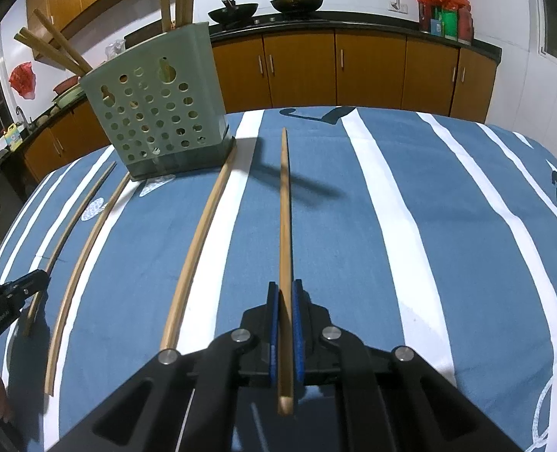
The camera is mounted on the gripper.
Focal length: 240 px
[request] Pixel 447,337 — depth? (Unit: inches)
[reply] 3.9
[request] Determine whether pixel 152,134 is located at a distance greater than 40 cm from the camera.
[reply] No
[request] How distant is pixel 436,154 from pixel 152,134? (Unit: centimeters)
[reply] 30.7
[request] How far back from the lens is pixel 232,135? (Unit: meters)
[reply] 0.277
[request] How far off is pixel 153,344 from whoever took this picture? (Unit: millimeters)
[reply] 117
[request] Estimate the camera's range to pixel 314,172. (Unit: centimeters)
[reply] 20.7
